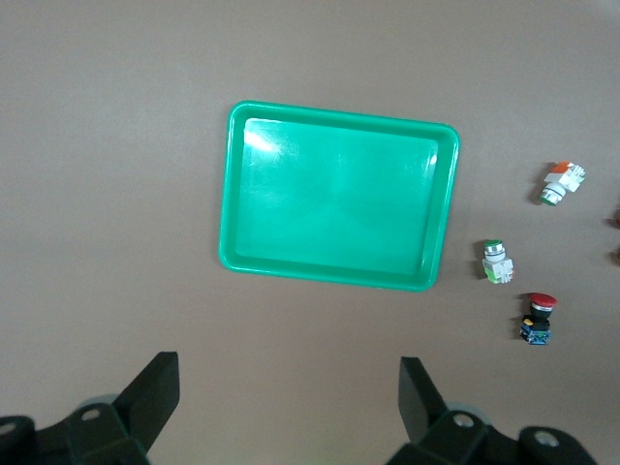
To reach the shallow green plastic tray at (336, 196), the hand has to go right.
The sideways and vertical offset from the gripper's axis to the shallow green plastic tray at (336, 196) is 4.6 centimetres to the right and 8.8 centimetres up.
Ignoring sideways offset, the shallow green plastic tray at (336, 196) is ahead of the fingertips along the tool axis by 42.5 centimetres.
